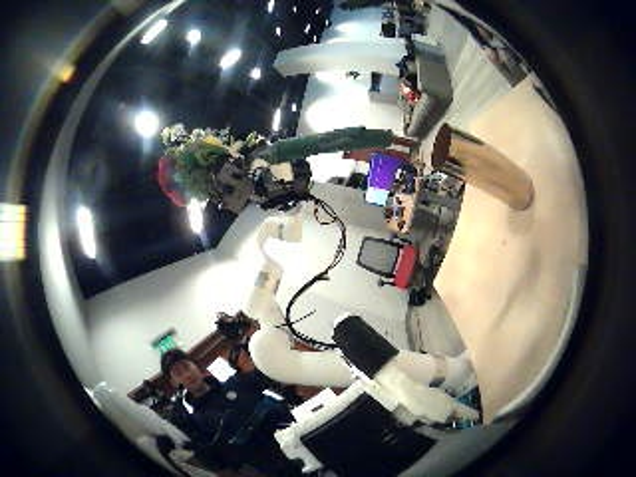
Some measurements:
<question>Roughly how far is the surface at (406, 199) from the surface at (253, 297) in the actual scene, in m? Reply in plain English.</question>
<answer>distance from the surface at (406, 199) to the surface at (253, 297) is roughly 1.500m</answer>
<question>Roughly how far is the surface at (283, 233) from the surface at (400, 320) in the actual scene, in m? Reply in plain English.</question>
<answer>distance from the surface at (283, 233) to the surface at (400, 320) is roughly 2.217m</answer>
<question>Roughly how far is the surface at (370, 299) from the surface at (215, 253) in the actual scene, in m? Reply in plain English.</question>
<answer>distance from the surface at (370, 299) to the surface at (215, 253) is roughly 2.793m</answer>
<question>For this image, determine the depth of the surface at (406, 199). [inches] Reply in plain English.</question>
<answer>The z-distance from the camera to the surface at (406, 199) is 51.1in.</answer>
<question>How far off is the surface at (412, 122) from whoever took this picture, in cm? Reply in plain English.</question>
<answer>The camera is separated from the surface at (412, 122) by 225.2cm.</answer>
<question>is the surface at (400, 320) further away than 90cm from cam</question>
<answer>yes</answer>
